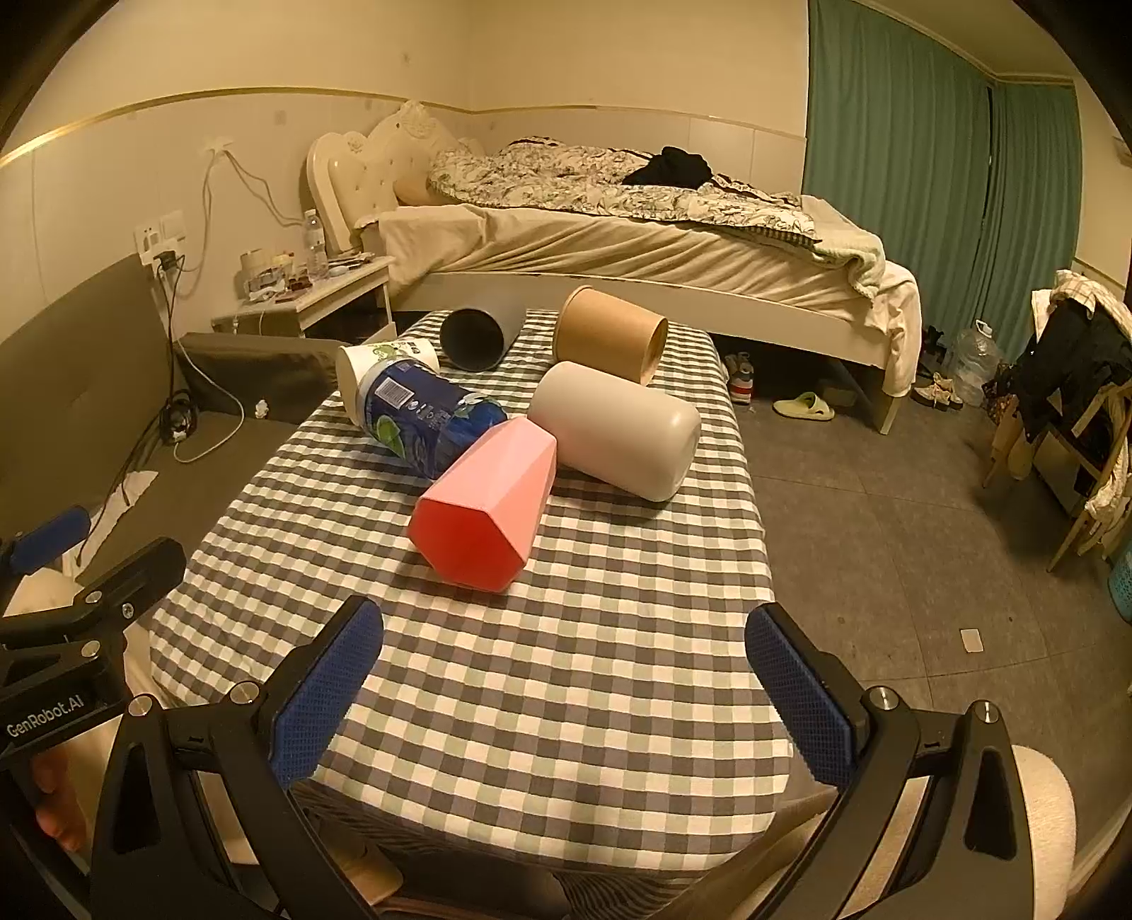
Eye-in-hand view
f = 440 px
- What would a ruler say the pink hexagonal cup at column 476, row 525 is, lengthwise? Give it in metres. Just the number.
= 0.103
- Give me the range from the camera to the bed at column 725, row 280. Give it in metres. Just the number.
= 1.157
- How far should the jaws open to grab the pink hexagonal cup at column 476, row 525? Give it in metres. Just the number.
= 0.058
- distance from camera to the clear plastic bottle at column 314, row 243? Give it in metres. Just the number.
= 0.917
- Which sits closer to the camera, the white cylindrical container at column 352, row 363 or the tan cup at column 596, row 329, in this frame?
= white cylindrical container
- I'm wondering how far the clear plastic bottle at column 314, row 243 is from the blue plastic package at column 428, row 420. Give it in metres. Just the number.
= 1.069
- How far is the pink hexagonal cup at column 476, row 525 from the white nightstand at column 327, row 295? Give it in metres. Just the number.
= 1.056
